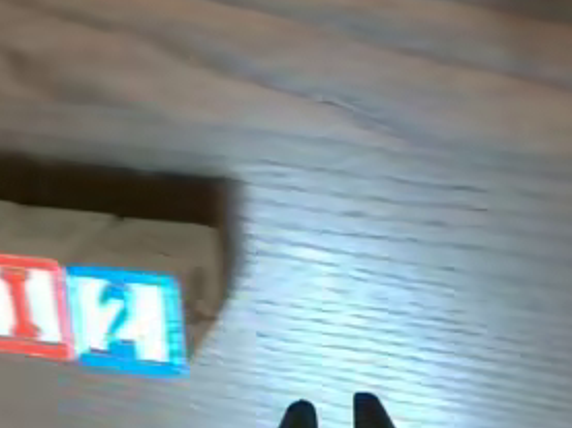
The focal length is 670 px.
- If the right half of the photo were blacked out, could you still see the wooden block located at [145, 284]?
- Yes
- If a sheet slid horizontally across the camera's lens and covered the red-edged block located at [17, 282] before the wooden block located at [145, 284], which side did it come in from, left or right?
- Left
